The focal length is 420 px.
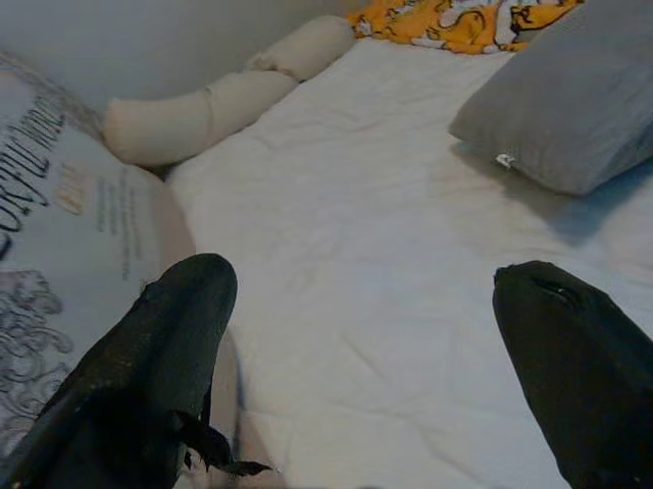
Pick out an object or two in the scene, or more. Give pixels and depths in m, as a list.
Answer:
- beige bolster [215,102]: 0.979 m

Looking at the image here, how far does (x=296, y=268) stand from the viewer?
565 millimetres

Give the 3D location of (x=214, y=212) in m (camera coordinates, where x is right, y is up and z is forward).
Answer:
(-0.213, 0.067, 0.770)

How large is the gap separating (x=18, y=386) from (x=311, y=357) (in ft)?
0.83

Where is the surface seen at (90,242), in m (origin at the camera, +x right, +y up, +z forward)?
(-0.282, 0.008, 0.488)

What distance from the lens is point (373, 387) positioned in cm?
39.6

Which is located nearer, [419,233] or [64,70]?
[419,233]

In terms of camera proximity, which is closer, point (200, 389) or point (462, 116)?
point (200, 389)

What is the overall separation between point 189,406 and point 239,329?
464 millimetres

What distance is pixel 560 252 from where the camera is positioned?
420mm

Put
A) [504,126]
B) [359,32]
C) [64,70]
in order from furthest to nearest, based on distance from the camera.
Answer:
[359,32]
[64,70]
[504,126]

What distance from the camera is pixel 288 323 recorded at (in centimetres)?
49.9

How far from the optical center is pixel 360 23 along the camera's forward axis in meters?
1.12

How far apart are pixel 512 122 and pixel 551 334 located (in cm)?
41.8

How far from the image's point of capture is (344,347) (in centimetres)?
44.3

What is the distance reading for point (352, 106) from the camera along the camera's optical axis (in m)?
0.85

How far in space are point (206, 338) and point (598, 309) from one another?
7.2cm

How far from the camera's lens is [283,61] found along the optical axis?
1.04 meters
